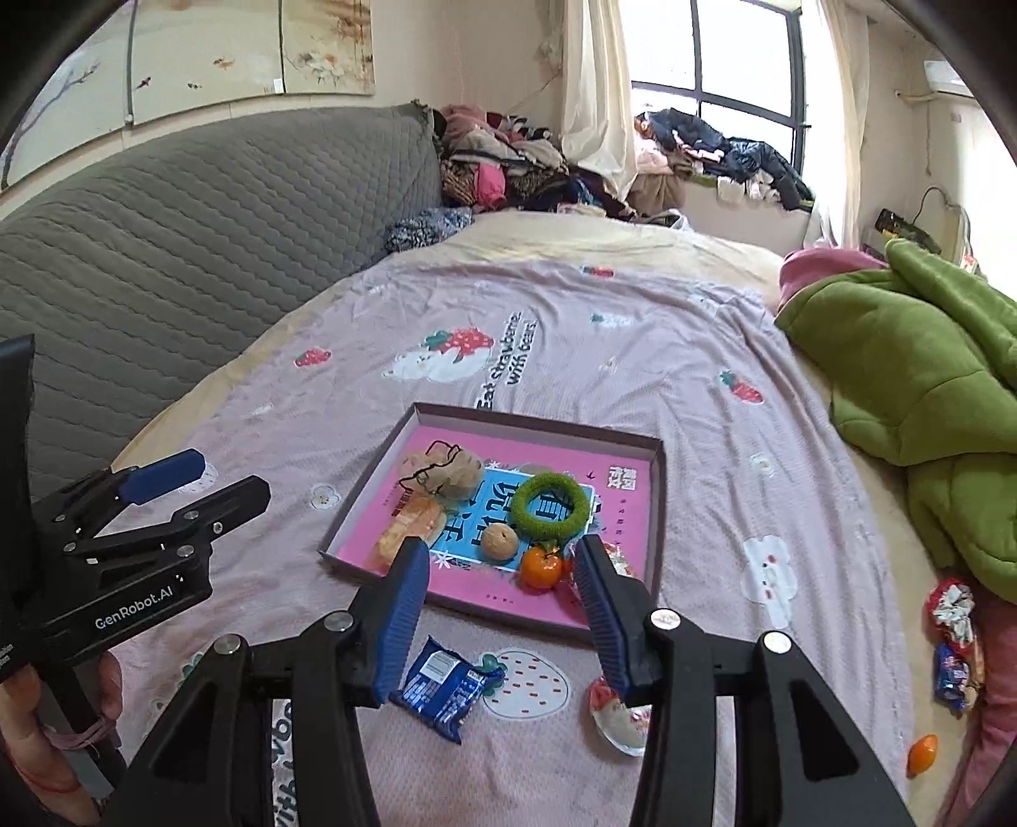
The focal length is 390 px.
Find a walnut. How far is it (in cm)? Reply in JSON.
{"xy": [498, 542], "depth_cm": 33.3}
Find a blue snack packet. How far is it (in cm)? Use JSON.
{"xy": [441, 688], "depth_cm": 23.8}
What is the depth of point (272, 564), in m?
0.335
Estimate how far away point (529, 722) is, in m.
0.235
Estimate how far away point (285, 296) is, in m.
0.837
